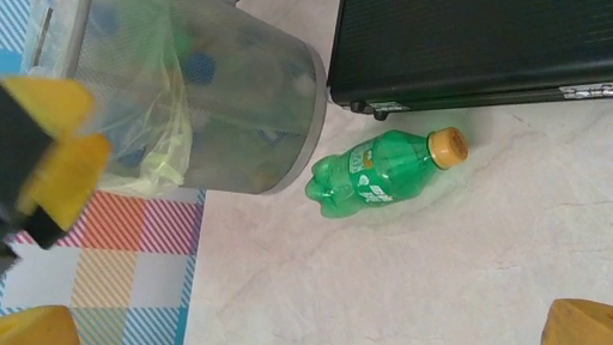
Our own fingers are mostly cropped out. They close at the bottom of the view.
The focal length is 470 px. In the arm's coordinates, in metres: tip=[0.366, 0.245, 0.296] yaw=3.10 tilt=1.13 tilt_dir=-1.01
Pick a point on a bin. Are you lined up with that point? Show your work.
Bin: pixel (235, 114)
Where the gripper would land if lowered straight down: right of the picture
Gap right in the picture: about -0.300 m
Gap up in the picture: about 0.212 m
Picture right, in the arm's axes = (cos(yaw), sin(yaw)) = (cos(3.10), sin(3.10)) = (-0.999, 0.042)
Picture up, in the arm's axes = (-sin(yaw), cos(yaw)) = (-0.042, -0.999)
Move = gap right * picture right + gap up * picture up = -0.300 * (-0.999, 0.042) + 0.212 * (-0.042, -0.999) = (0.291, -0.224) m
New position = tip + move = (0.366, 0.245) + (0.291, -0.224) = (0.657, 0.021) m
Length of the move = sqrt(0.291^2 + (-0.224)^2) = 0.367 m
Lined up (within 0.02 m)? 0.367 >= 0.02, so no
